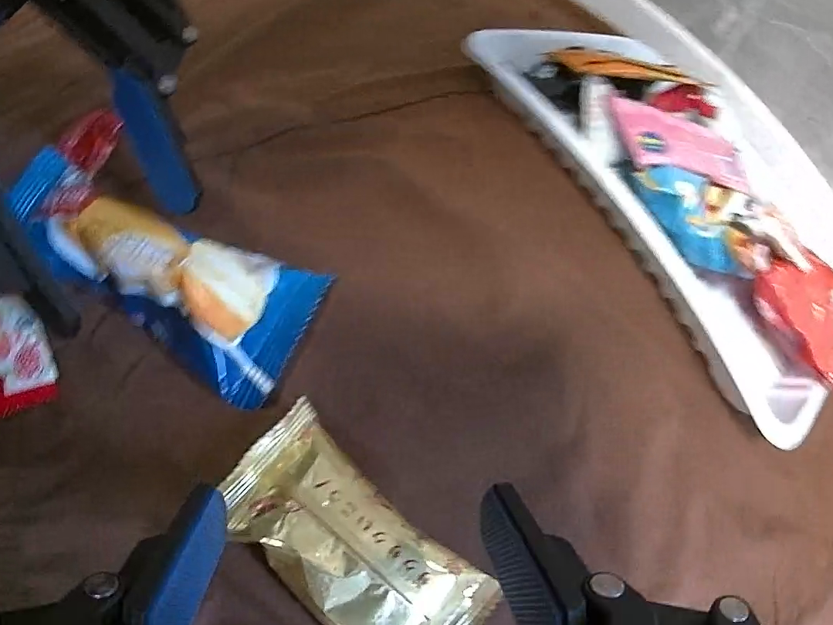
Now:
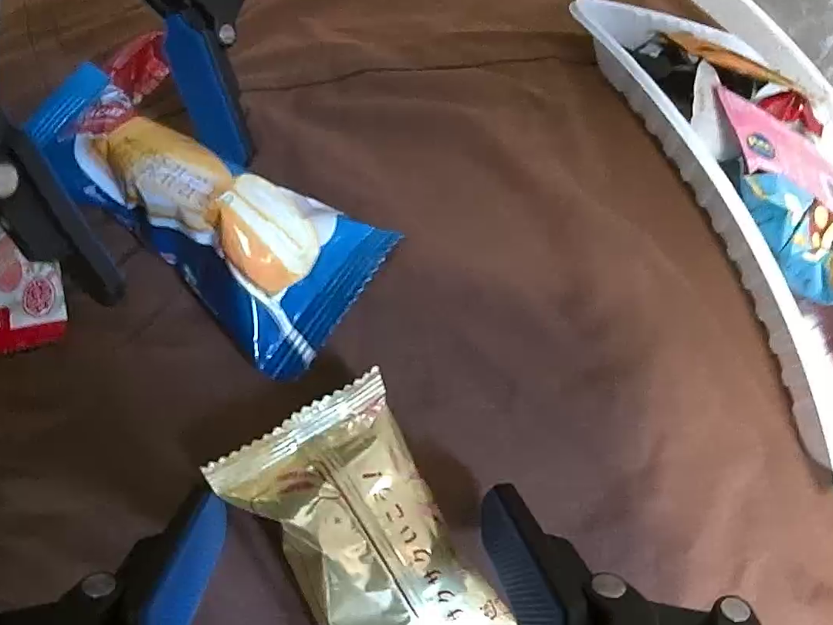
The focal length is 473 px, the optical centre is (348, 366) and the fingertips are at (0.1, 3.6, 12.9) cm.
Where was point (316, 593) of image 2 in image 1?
[305, 590]
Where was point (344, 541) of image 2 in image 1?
[315, 542]
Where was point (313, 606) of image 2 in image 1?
[305, 601]
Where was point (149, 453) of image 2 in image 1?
[142, 488]
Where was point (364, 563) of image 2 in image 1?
[337, 555]
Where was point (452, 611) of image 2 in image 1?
[420, 575]
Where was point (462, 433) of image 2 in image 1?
[402, 433]
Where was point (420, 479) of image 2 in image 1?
[363, 478]
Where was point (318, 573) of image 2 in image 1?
[302, 573]
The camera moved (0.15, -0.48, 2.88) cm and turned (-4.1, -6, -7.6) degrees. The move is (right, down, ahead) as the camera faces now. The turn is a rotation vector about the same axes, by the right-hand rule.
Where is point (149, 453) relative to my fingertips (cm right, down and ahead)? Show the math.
In image 1: (142, 488)
Lens distortion: too large to triangulate
Estimated depth ≈ 13.6 cm
Right of the camera ≈ -6.2 cm
Down from the camera ≈ 2.7 cm
From the fingertips = (right, down, depth) − fingertips = (-6.2, 2.7, 13.6) − (0.1, 3.6, 12.9) = (-6.3, -0.9, 0.7) cm
Between the fingers? no
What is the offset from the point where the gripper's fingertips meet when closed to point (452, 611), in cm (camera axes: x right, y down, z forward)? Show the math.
In image 1: (420, 575)
Lens distortion: too large to triangulate
Estimated depth ≈ 11.2 cm
Right of the camera ≈ 2.8 cm
Down from the camera ≈ 6.5 cm
From the fingertips = (right, down, depth) − fingertips = (2.8, 6.5, 11.2) − (0.1, 3.6, 12.9) = (2.7, 2.9, -1.7) cm
Between the fingers? no
